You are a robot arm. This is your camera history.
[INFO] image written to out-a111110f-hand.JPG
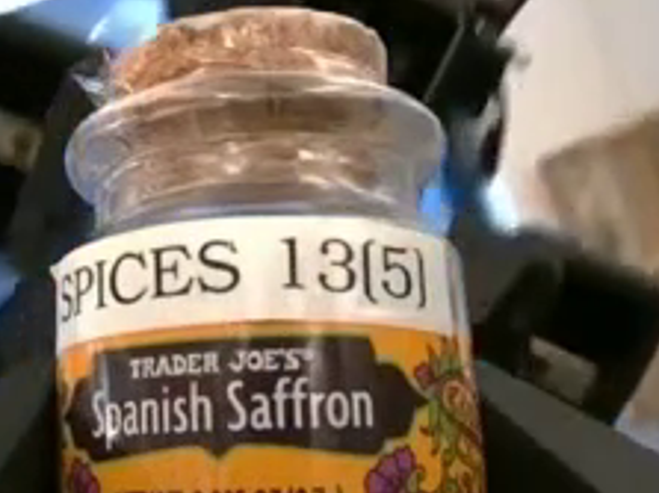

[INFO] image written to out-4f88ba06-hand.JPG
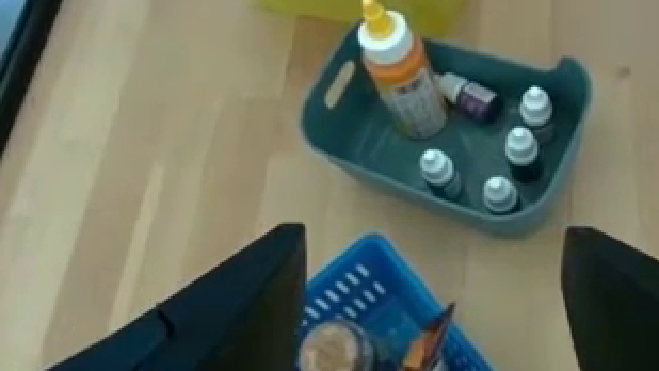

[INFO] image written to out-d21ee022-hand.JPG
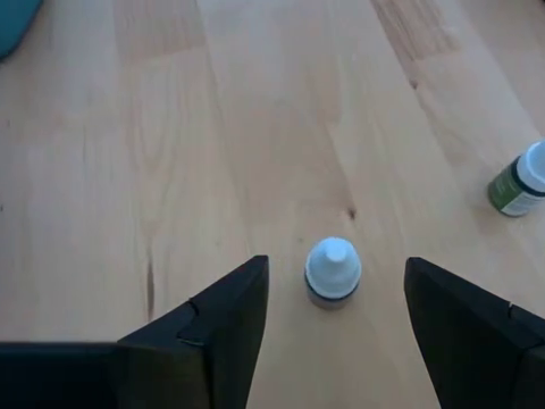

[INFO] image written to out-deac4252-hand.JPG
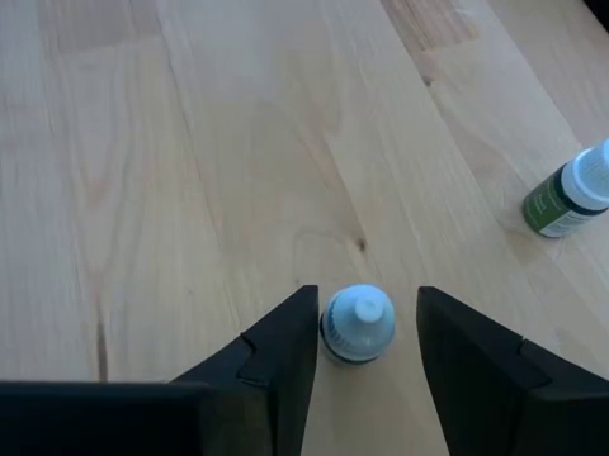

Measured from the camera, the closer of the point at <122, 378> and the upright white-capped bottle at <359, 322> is the upright white-capped bottle at <359, 322>.
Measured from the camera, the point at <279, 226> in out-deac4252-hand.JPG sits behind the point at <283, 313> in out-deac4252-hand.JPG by 57mm.
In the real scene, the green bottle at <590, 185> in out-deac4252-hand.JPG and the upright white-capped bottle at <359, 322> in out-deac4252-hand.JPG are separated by 81mm, point to point.
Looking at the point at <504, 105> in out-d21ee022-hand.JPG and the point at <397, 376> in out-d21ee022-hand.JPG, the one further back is the point at <504, 105> in out-d21ee022-hand.JPG.
